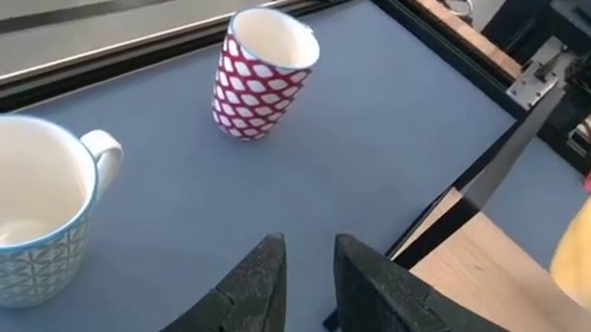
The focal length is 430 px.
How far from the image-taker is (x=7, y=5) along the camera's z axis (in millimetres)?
1600

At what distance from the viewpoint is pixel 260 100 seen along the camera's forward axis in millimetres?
383

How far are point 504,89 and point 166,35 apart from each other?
20.54 inches

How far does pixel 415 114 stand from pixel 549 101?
254 millimetres

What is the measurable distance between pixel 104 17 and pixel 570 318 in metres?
1.891

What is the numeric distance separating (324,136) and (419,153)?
127 millimetres

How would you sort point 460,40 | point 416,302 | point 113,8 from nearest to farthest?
point 416,302 < point 460,40 < point 113,8

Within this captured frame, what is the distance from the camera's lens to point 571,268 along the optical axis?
1.137 feet

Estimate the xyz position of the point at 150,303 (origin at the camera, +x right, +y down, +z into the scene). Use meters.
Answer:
(-0.104, 0.099, 0.302)

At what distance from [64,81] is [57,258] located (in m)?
0.223

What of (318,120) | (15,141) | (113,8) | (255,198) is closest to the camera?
(15,141)

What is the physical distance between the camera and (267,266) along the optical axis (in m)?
0.084

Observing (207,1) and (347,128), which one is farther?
(207,1)

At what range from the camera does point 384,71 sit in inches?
24.48

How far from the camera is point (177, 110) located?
16.75 inches

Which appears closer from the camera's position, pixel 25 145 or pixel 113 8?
pixel 25 145

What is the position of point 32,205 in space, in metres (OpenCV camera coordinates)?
(-0.178, 0.027, 0.281)

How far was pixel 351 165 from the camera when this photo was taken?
1.550 ft

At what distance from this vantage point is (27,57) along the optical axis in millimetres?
1481

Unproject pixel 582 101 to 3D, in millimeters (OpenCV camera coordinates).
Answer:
(413, -92, 642)

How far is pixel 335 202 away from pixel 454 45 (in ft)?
1.467

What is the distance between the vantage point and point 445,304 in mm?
70

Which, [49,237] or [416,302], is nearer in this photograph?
[416,302]
